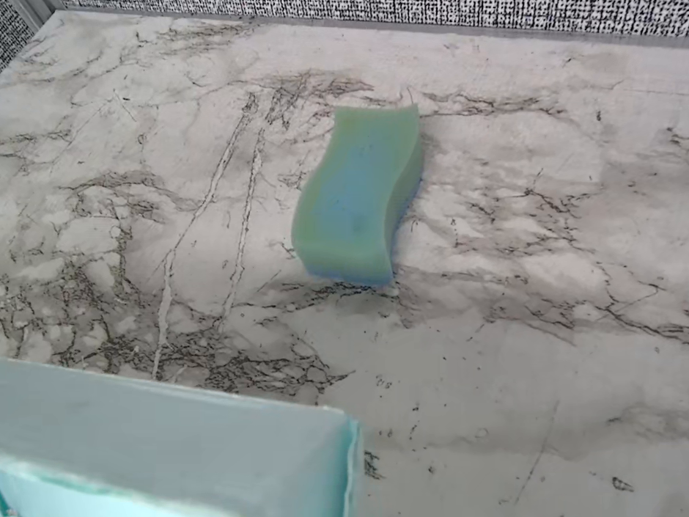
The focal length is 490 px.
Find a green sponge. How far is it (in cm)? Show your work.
Position in the image: (360, 189)
Edge pixels: (334, 279), (383, 109)
Size in pixels = sqrt((383 - 334)^2 + (279 - 109)^2) = 177 px
Real size ≈ 11.1 cm
Depth = focal length * real size / size in pixels = 490 * 11.1 / 177 = 30.7 cm
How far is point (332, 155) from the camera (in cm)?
31.4
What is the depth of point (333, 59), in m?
0.408
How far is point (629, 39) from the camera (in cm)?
34.5
